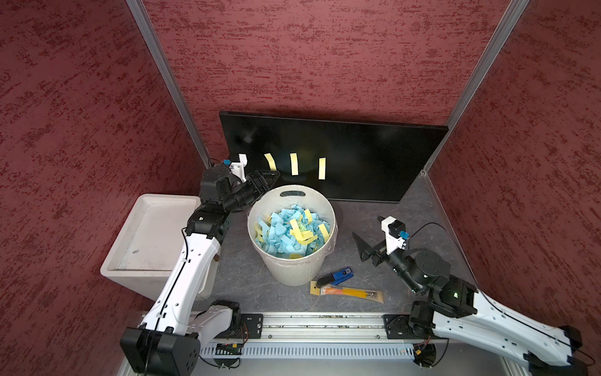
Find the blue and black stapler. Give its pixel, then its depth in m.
(337, 278), 0.866 m
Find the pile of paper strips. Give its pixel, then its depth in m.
(294, 232), 0.717 m
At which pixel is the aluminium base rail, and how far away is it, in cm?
(349, 326), 76.4 cm
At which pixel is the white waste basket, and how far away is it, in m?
(307, 270), 0.712 m
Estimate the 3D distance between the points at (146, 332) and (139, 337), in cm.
1.0
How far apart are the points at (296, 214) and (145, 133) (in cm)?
59.2
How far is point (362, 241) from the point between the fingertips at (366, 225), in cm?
7.1
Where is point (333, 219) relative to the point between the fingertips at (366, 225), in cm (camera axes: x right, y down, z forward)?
-9.1, -1.6, 2.3
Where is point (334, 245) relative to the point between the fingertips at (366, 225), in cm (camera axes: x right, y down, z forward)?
-9.1, 6.3, 1.9
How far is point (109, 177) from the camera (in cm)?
63.9
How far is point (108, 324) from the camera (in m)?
0.647
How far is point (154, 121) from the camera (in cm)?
82.8
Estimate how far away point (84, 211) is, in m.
0.569
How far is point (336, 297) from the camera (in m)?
0.812
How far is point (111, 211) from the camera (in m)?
0.649
